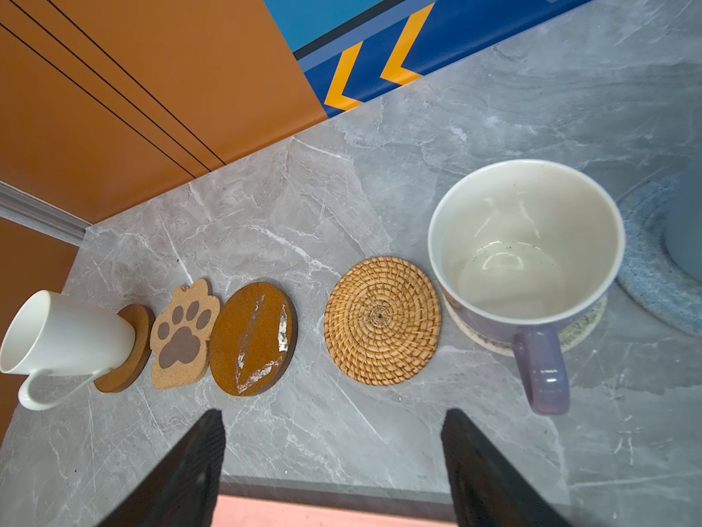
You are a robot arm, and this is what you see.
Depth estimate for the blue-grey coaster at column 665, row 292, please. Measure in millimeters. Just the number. 193
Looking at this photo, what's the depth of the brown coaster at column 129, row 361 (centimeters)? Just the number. 37.0
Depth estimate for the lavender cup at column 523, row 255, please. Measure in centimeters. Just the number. 23.0
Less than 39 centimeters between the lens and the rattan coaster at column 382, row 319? Yes.
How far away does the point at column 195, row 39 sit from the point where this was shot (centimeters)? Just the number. 33.2
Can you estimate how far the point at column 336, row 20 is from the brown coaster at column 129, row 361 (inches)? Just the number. 18.2
